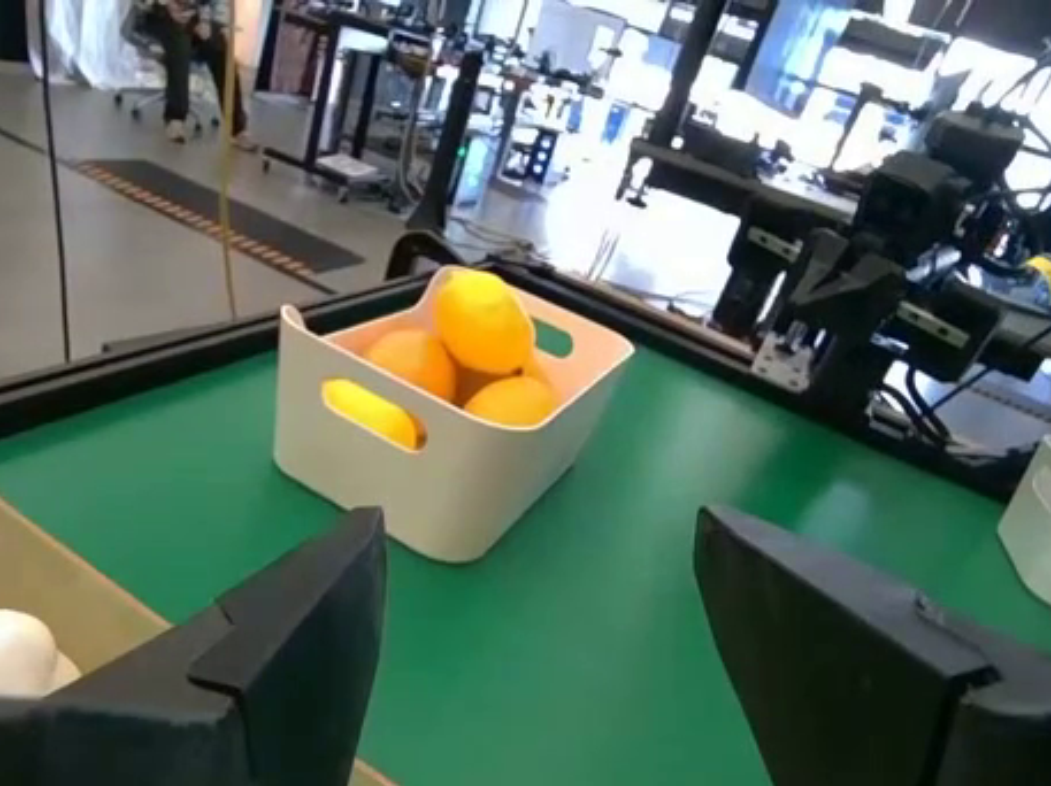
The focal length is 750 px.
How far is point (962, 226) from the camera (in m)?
0.54
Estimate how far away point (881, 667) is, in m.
0.07
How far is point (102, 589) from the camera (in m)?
0.20
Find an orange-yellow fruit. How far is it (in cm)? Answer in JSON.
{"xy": [410, 355], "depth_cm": 41.1}
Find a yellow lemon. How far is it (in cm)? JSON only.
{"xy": [481, 322], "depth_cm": 41.4}
